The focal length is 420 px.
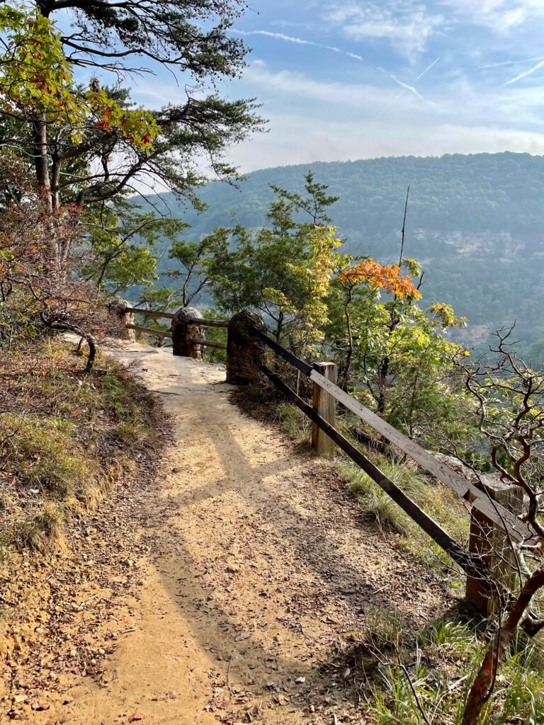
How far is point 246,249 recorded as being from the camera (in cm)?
891

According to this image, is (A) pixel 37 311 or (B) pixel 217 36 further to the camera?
(B) pixel 217 36

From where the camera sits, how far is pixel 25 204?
6320 mm

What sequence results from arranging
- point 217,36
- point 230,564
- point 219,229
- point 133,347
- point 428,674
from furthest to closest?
point 219,229 → point 133,347 → point 217,36 → point 230,564 → point 428,674

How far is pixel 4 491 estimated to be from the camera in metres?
2.88

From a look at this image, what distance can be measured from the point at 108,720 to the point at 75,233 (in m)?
5.82

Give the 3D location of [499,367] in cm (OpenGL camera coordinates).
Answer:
(100, -2, -186)

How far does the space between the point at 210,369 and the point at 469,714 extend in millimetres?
7477

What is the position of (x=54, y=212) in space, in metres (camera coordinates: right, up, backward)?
(-3.54, 2.44, -6.89)

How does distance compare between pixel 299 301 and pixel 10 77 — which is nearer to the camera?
pixel 10 77

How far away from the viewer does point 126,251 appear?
17922mm

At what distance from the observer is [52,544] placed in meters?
2.87

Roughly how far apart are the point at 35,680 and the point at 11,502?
1.14 meters

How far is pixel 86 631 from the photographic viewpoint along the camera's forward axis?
2.39m

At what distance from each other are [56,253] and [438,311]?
24.0ft

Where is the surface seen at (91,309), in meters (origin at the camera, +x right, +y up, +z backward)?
(-2.09, 0.61, -4.91)

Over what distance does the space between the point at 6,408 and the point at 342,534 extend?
2758mm

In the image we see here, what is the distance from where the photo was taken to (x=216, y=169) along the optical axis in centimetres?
1141

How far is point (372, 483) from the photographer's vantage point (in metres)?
3.99

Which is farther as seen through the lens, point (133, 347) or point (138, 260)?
point (138, 260)

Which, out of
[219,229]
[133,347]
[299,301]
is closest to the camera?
[299,301]

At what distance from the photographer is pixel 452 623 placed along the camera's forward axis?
239 centimetres

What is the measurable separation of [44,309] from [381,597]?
12.9 ft
